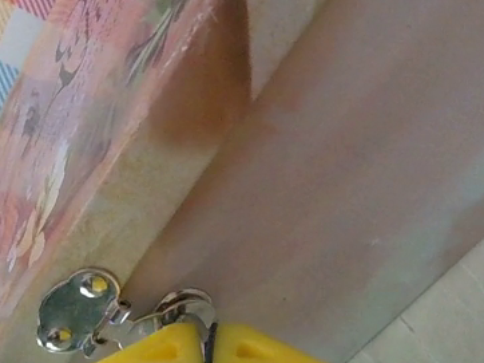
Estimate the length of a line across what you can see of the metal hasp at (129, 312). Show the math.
Real size ≈ 3.5 cm
Edge pixels: (39, 312), (214, 312)
Apparent size = 214 - 39 = 175 px
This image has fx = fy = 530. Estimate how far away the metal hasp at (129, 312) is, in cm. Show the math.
Distance from the camera = focal length · real size / apparent size = 530 · 3.5 / 175 = 10.6 cm
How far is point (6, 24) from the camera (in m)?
0.766
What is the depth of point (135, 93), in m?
0.089
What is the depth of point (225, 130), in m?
0.088
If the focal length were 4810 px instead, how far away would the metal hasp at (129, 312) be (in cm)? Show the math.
Distance from the camera = focal length · real size / apparent size = 4810 · 3.5 / 175 = 96.2 cm
